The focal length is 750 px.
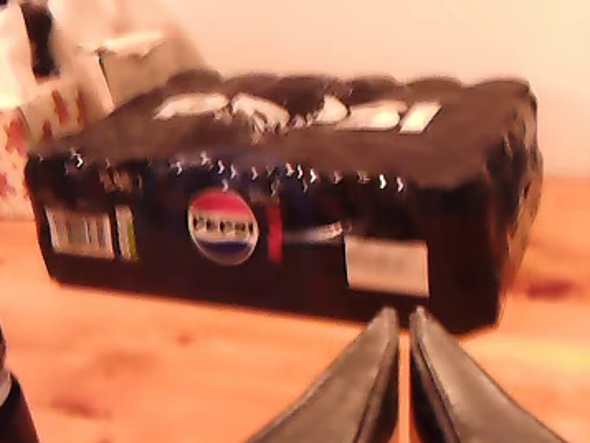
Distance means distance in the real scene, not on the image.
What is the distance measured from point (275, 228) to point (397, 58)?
0.29 m

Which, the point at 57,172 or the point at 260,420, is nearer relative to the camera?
the point at 260,420

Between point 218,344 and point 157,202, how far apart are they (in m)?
0.12

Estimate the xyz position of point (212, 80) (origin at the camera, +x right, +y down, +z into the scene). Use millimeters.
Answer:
(-84, -145, 775)

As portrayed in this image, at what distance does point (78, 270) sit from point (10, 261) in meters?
0.11

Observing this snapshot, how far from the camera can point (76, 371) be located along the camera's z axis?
22.10 inches

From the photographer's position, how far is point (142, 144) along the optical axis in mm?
616

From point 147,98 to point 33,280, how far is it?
194mm

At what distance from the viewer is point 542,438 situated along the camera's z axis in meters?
0.09

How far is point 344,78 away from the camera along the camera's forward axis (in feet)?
2.58

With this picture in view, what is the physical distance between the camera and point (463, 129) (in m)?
0.57

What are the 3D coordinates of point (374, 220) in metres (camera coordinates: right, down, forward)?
(0.054, 0.000, 0.511)

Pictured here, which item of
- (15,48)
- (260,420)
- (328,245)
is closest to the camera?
(260,420)

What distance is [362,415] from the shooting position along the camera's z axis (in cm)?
9.3

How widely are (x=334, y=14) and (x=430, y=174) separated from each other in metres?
0.32

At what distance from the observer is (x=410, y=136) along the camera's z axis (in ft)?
1.85

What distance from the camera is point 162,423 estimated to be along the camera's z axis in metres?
0.49

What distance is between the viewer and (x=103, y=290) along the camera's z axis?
0.66 metres

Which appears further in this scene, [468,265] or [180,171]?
[180,171]

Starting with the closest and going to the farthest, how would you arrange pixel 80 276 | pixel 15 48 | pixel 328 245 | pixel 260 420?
1. pixel 260 420
2. pixel 328 245
3. pixel 80 276
4. pixel 15 48

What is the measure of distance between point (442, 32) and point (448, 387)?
0.66 metres

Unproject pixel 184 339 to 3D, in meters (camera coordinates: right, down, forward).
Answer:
(-0.081, 0.087, 0.576)

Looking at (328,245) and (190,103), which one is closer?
(328,245)
